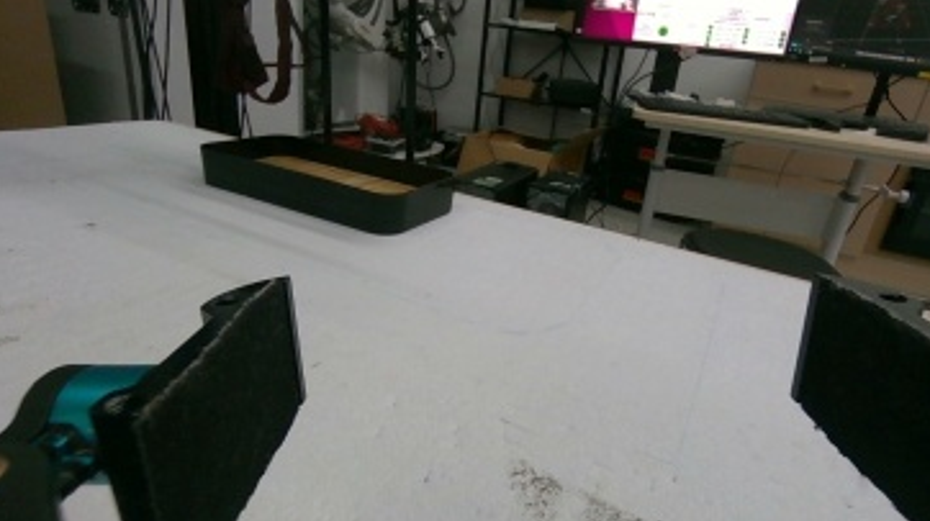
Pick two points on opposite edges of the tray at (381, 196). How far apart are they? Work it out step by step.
Actual span ≈ 20.3 cm
Opposite edges: (202, 155), (448, 210)
Span in pixels = √((448 - 202)² + (210 - 155)²) = 252 px
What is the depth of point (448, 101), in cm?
333.1
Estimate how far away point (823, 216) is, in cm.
176.1
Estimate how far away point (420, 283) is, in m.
0.326
